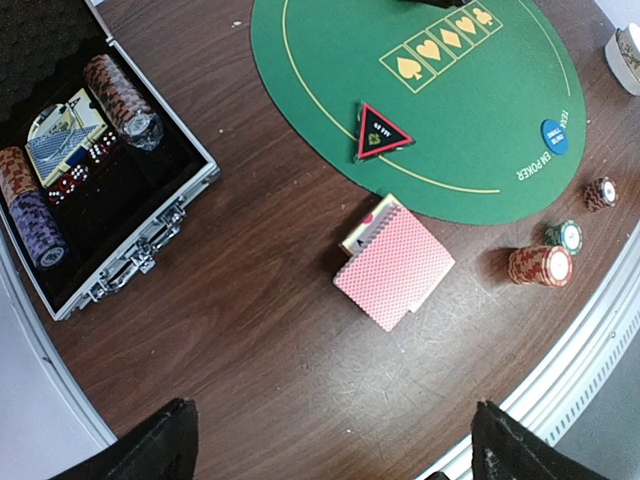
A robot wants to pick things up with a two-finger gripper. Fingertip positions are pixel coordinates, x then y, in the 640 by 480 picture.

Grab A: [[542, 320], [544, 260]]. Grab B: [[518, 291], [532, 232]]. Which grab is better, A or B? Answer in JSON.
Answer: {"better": "B", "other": "finger_hits_object"}

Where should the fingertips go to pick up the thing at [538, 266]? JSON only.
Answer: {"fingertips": [[536, 235], [539, 296]]}

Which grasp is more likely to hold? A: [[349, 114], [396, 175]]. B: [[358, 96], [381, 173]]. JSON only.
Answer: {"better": "B", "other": "slips"}

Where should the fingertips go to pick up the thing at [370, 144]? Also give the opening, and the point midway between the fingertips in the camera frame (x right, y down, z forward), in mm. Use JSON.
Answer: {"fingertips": [[345, 171], [398, 119]], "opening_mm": 82, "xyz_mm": [44, -104, 318]}

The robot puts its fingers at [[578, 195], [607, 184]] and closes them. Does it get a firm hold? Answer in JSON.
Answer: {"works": true}

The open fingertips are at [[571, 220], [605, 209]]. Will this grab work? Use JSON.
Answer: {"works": false, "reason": "slips"}

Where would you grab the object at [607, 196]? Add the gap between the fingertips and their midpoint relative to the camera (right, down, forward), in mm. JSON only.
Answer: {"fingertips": [[589, 174], [601, 217]], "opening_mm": 61, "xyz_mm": [364, -74, 355]}

